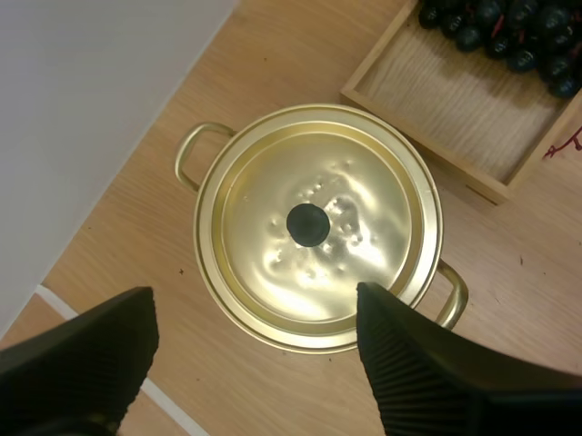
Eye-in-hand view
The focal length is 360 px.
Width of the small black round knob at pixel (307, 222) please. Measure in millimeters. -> It measures about 26 millimeters.
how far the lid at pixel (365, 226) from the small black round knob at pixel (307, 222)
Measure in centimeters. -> Around 4 centimeters.
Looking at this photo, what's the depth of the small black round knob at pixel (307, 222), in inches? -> The camera is 9 inches from the small black round knob at pixel (307, 222).
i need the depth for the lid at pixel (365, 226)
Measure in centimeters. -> Approximately 24 centimeters.
